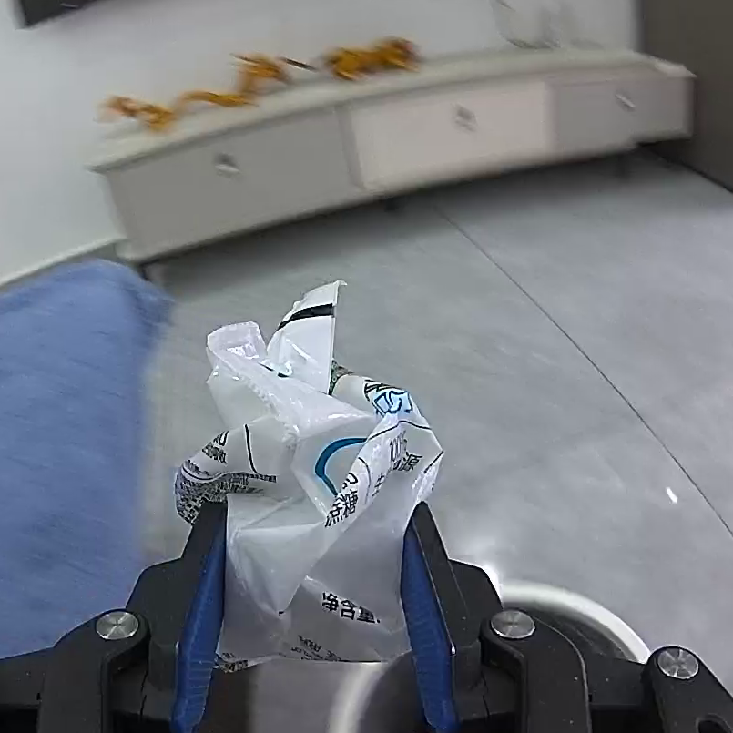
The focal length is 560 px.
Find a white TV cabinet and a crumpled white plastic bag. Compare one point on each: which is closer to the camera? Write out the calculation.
White TV cabinet: at (393, 134), depth ≈ 134.4 cm
Crumpled white plastic bag: at (313, 474), depth ≈ 10.7 cm
Comparison: 10.7 < 134.4
Answer: crumpled white plastic bag
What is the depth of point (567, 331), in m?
1.03
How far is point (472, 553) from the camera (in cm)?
71.0
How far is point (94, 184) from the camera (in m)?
1.54
